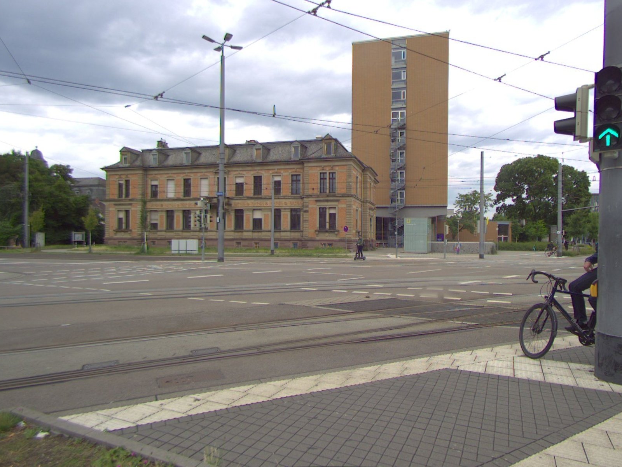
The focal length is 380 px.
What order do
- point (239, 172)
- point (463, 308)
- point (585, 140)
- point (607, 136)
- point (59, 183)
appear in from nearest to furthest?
1. point (607, 136)
2. point (585, 140)
3. point (463, 308)
4. point (239, 172)
5. point (59, 183)

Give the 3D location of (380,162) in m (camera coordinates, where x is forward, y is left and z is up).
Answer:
(71.71, -13.27, 12.81)

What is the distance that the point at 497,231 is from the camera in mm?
70444

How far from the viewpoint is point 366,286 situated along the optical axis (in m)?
11.7

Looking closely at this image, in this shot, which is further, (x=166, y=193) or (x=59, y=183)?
(x=59, y=183)

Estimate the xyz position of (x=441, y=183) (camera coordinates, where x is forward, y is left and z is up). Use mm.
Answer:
(68430, -23814, 8787)

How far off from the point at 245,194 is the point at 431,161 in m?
36.7

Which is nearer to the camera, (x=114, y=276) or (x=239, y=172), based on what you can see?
(x=114, y=276)

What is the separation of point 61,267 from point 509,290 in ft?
63.6

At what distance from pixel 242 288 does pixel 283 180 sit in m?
38.1

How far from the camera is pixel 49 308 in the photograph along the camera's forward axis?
26.8ft

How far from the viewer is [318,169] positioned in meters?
46.8

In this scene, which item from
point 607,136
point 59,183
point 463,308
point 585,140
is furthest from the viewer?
point 59,183

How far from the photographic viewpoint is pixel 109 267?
1818cm

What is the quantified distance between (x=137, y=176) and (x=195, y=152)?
8.48 meters

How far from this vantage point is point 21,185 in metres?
56.2

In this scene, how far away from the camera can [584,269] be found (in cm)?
462

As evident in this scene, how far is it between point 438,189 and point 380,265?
54.3m

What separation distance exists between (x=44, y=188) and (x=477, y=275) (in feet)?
201

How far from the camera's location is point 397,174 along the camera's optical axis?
71.0 m

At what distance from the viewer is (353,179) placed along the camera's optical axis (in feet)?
158

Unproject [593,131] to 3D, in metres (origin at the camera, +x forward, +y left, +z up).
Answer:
(3.79, -2.93, 1.01)

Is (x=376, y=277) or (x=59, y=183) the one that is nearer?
(x=376, y=277)
